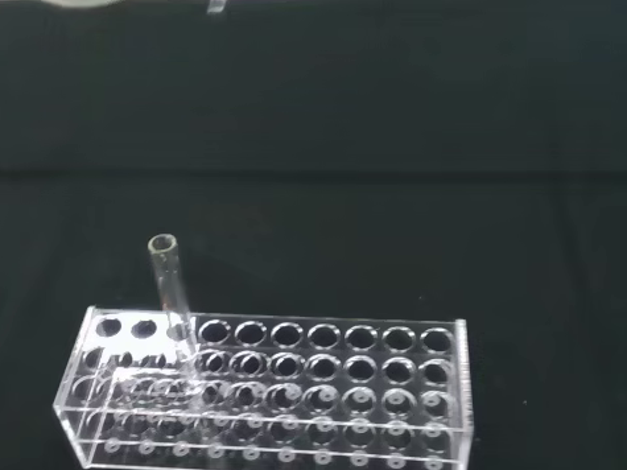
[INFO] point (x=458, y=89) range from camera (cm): 82
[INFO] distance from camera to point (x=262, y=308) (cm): 62
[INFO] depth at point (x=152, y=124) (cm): 80
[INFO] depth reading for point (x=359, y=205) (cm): 70
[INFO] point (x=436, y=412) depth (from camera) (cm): 52
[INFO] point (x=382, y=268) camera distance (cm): 65
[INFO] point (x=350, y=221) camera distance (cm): 69
